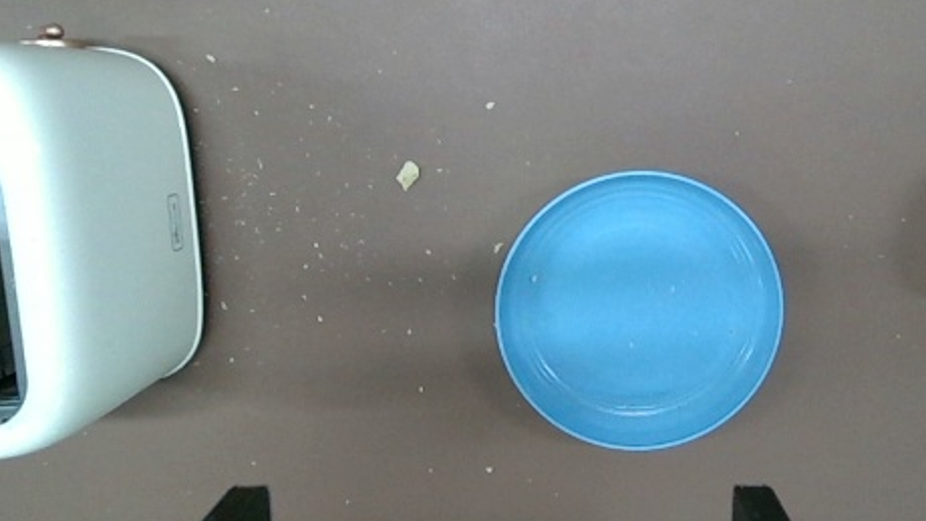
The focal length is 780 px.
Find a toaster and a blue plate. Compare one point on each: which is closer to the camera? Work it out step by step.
Toaster: at (53, 230), depth ≈ 39.6 cm
Blue plate: at (639, 304), depth ≈ 55.6 cm
Depths: 39.6 < 55.6
Closer: toaster
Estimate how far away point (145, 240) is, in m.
0.474
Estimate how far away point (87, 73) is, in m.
0.442
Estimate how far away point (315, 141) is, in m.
0.546
